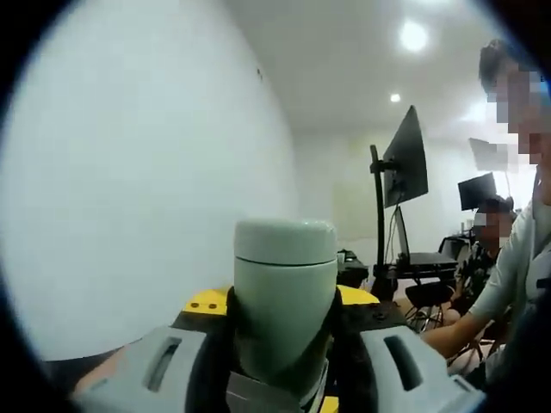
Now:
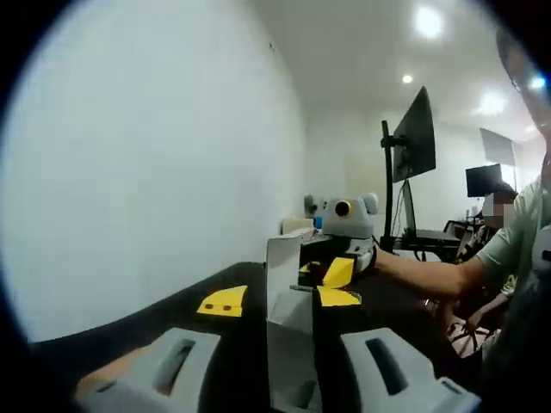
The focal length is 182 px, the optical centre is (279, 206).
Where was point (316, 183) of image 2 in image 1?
[306, 212]
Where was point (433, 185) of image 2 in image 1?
[425, 202]
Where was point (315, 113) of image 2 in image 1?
[304, 140]
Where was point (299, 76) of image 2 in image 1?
[286, 103]
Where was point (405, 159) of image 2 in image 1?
[395, 183]
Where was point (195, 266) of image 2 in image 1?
[178, 303]
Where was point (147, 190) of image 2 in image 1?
[126, 227]
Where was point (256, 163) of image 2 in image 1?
[242, 195]
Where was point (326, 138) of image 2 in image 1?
[315, 165]
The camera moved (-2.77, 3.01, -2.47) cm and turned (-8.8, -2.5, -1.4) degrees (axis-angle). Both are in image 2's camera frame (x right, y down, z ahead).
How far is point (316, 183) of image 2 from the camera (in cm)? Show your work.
In image 1: (306, 212)
Lens distortion: small
With the camera's turn undone = (306, 212) rotated by (8.8, 2.5, 1.4) degrees = (315, 185)
Parallax in y = 185 − 183 = 2 px, too small to triangulate
Depth ≈ 244.5 cm
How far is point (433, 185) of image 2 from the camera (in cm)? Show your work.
In image 1: (425, 202)
Lens distortion: too large to triangulate
Depth ≈ 184.0 cm
